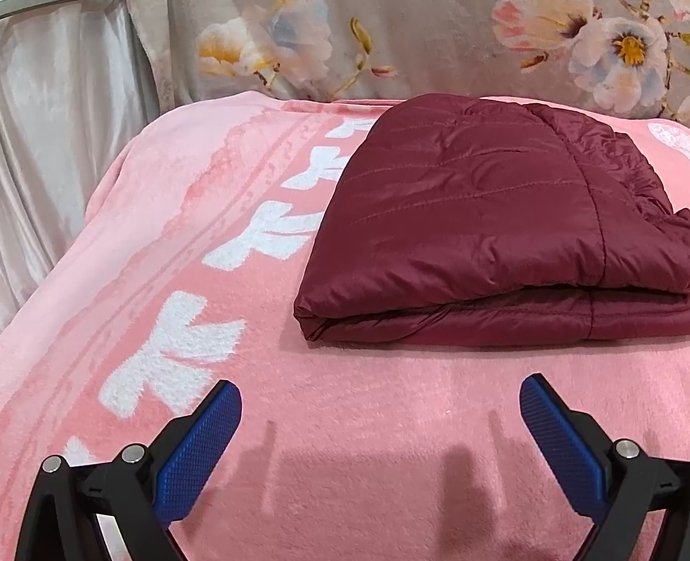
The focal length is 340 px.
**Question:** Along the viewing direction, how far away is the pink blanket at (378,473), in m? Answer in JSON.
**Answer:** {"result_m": 0.132}

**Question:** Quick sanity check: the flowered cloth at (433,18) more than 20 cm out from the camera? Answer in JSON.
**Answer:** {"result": true}

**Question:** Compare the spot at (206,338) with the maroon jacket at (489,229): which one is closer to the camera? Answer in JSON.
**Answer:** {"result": "maroon jacket at (489,229)"}

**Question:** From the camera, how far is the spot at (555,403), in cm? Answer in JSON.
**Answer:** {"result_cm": 8.3}

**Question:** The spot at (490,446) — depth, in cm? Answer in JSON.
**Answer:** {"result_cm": 12.9}

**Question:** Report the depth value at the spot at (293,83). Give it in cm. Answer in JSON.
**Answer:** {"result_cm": 57.8}

